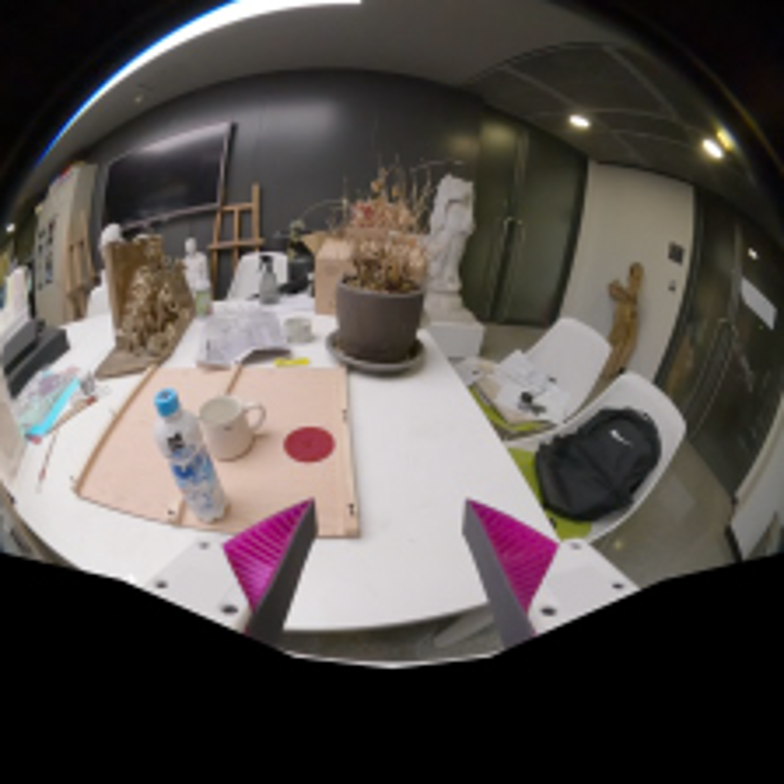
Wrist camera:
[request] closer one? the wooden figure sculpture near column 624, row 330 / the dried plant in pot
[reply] The dried plant in pot is closer.
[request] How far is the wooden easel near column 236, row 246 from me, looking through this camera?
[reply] It's roughly 220.1 centimetres from the lens.
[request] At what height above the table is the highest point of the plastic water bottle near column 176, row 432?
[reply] It reaches 20.2 centimetres.
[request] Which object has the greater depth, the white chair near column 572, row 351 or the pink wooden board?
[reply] The white chair is further away.
